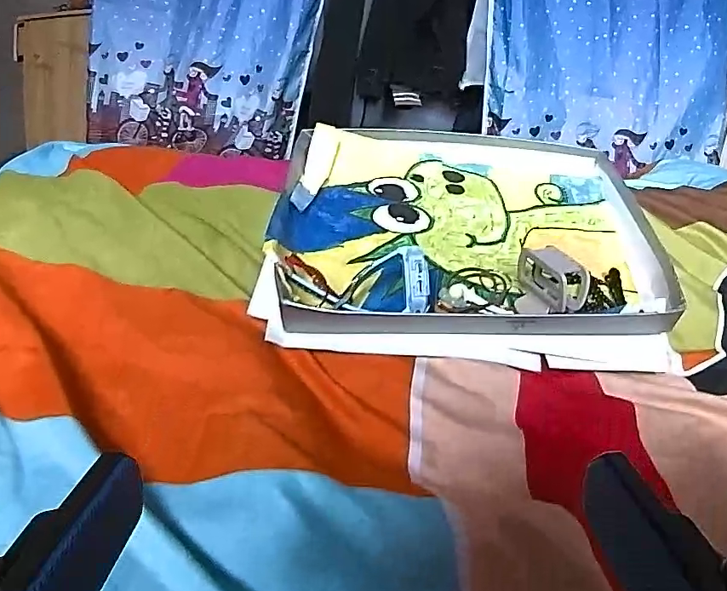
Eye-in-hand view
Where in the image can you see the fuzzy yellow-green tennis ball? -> The camera can't see the fuzzy yellow-green tennis ball from here.
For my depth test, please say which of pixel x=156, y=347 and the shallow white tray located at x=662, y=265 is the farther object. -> The shallow white tray located at x=662, y=265
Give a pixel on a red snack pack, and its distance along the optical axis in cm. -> I can't find the red snack pack in this picture.
